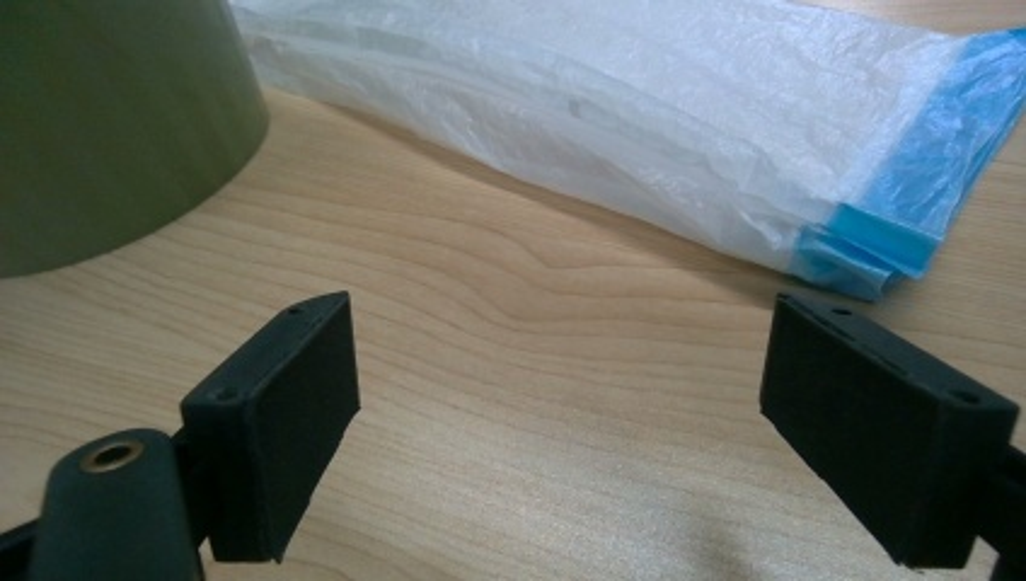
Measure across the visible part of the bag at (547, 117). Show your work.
Actual size ≈ 33.4 cm
Endpoints: (277, 86), (981, 168)
Apparent size = √((981 - 277)² + (168 - 86)²) = 709 px
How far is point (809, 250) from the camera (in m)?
0.150
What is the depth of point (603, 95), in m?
0.198
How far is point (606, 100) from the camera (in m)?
0.196
